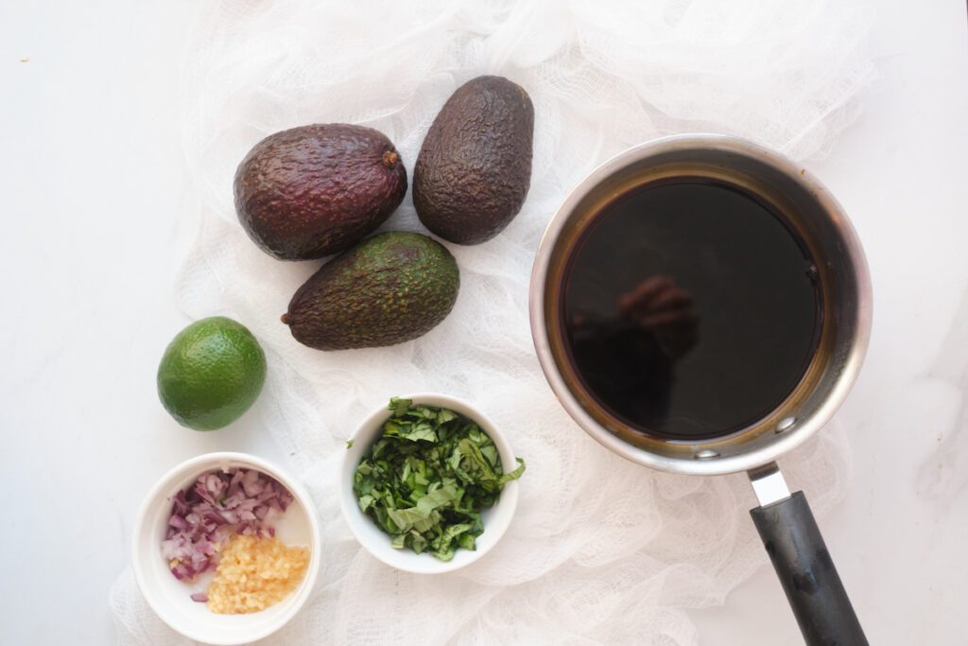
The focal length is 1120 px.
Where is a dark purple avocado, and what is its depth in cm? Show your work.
Location: (318, 189)
Edge pixels: (238, 212), (403, 164)
Size in pixels = √((403 - 238)² + (212 - 164)²) = 172 px
Real size ≈ 8.6 cm
Distance from the camera = focal length × real size / size in pixels = 1120 × 8.6 / 172 = 56.0 cm
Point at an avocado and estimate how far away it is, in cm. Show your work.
Location: (374, 293)
Edge pixels: (287, 324), (456, 265)
Size in pixels = √((456 - 287)² + (324 - 265)²) = 179 px
Real size ≈ 9.1 cm
Distance from the camera = focal length × real size / size in pixels = 1120 × 9.1 / 179 = 56.9 cm
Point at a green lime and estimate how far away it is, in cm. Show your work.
Location: (211, 374)
Edge pixels: (178, 422), (243, 325)
Size in pixels = √((243 - 178)² + (422 - 325)²) = 117 px
Real size ≈ 6.0 cm
Distance from the camera = focal length × real size / size in pixels = 1120 × 6.0 / 117 = 57.4 cm
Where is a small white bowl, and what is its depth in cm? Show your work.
Location: (380, 536)
Edge pixels: (339, 486), (516, 499)
Size in pixels = √((516 - 339)² + (499 - 486)²) = 177 px
Real size ≈ 9.1 cm
Distance from the camera = focal length × real size / size in pixels = 1120 × 9.1 / 177 = 57.6 cm
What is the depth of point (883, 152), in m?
0.61
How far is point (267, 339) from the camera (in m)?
0.61
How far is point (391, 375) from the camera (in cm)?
60.5
